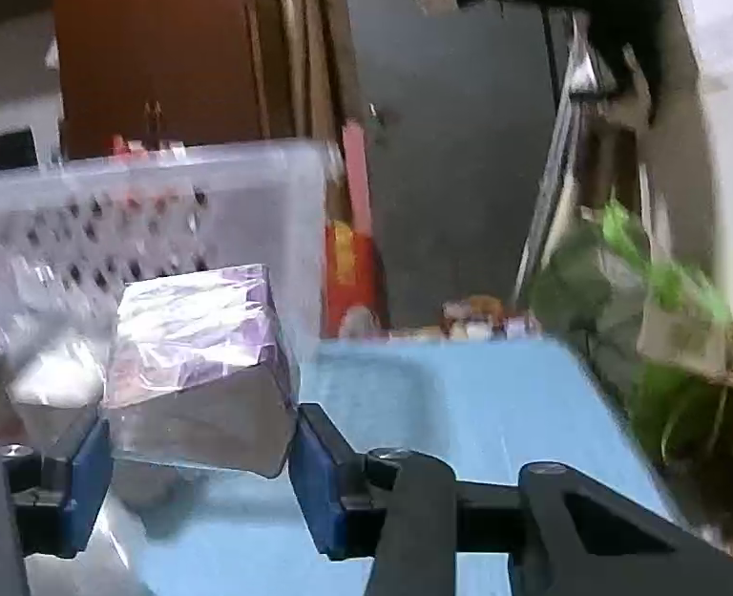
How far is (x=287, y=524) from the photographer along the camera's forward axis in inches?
9.69

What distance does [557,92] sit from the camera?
269.3cm

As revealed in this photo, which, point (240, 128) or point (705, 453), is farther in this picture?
point (240, 128)

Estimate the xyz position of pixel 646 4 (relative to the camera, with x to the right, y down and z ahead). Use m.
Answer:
(0.548, -0.520, 1.179)

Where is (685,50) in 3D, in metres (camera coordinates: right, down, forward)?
(0.595, -0.420, 1.139)

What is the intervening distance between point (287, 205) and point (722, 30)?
0.950 metres

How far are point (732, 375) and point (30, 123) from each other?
316.5cm

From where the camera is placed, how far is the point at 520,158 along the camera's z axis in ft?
8.969

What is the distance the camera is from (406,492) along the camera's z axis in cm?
9.2

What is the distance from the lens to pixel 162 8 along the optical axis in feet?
7.944

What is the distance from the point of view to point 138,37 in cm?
245.3

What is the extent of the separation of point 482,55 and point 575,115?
973 millimetres

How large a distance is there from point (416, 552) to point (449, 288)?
2769mm

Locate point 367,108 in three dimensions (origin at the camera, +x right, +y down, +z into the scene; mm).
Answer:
(20, -737, 2740)

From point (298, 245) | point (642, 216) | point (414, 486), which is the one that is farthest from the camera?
point (642, 216)

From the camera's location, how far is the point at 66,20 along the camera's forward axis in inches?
97.04

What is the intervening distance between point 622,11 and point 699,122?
248 millimetres

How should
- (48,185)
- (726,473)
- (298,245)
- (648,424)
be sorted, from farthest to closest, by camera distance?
(648,424) > (726,473) > (298,245) > (48,185)

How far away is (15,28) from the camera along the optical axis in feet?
9.762

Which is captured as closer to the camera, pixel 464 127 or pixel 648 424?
pixel 648 424

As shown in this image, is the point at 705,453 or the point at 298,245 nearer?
the point at 298,245

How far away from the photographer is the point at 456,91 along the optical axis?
8.857 ft

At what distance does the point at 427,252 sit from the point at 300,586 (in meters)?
2.639
